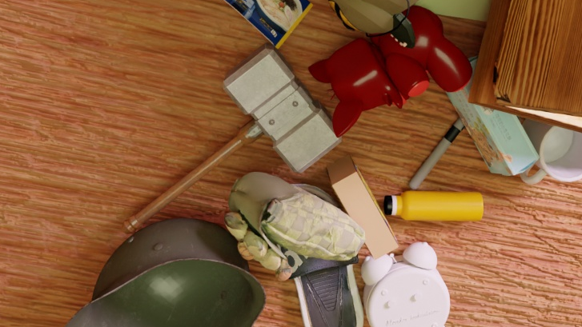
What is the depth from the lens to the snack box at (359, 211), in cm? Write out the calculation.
Opposite edges: (336, 160), (390, 253)
Actual size across the line of sight ≈ 15.5 cm
Apparent size = √((390 - 336)² + (253 - 160)²) = 108 px
Focal length ≈ 730 px
Distance = focal length × actual size / apparent size = 730 × 15.5 / 108 = 104.8 cm
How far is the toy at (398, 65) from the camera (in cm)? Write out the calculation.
Opposite edges: (331, 118), (470, 61)
Actual size across the line of sight ≈ 20.2 cm
Apparent size = √((470 - 331)² + (118 - 61)²) = 150 px
Distance = focal length × actual size / apparent size = 730 × 20.2 / 150 = 98.3 cm
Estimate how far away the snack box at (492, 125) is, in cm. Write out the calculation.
Opposite edges: (468, 84), (519, 174)
Actual size across the line of sight ≈ 14.9 cm
Apparent size = √((519 - 468)² + (174 - 84)²) = 103 px
Distance = focal length × actual size / apparent size = 730 × 14.9 / 103 = 105.6 cm
